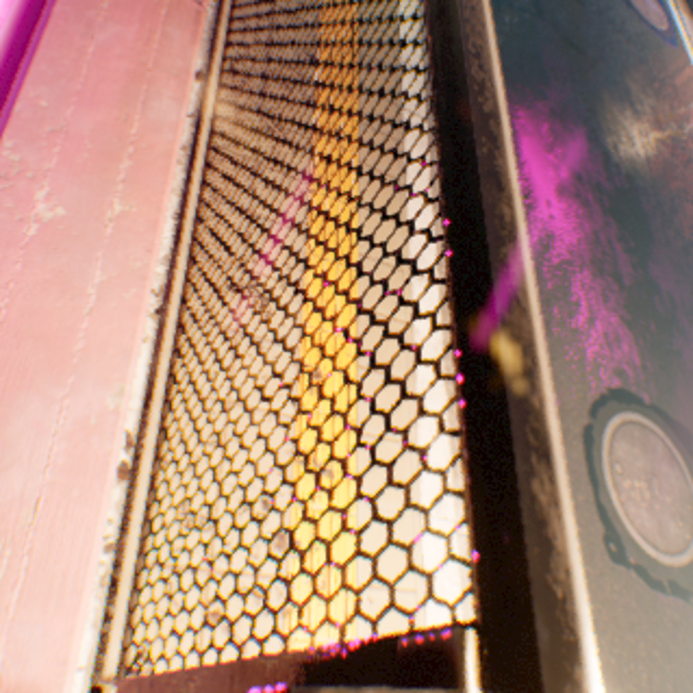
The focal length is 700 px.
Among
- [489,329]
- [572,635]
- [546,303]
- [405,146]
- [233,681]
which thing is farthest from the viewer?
[546,303]

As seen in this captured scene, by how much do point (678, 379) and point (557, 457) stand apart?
572cm

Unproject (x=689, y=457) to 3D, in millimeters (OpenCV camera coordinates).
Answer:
(2662, 821, 5413)

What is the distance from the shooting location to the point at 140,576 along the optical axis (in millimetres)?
1579

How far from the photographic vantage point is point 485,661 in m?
0.63

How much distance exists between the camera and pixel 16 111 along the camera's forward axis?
1.90 metres

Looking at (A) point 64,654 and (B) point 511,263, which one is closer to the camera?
(B) point 511,263

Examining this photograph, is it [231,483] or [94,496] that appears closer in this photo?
[94,496]

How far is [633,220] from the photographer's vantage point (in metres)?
6.49

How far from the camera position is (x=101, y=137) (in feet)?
6.64

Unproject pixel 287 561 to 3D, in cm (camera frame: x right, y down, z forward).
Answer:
(-23, 85, 302)

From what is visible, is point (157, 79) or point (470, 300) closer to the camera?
point (470, 300)

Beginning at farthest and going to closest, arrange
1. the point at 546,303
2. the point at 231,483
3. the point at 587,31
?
the point at 587,31, the point at 546,303, the point at 231,483

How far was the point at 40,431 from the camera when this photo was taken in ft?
5.47

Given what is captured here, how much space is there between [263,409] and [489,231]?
2527mm

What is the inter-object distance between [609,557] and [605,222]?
304 centimetres

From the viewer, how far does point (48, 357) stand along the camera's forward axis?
1731 mm

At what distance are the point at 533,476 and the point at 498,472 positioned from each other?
3cm

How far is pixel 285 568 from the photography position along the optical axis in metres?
3.01

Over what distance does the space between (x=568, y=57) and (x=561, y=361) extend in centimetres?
408

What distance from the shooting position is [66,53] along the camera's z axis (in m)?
2.06

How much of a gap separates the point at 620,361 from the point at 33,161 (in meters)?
4.65

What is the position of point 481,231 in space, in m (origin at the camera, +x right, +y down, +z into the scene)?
(0.15, -0.13, 0.77)
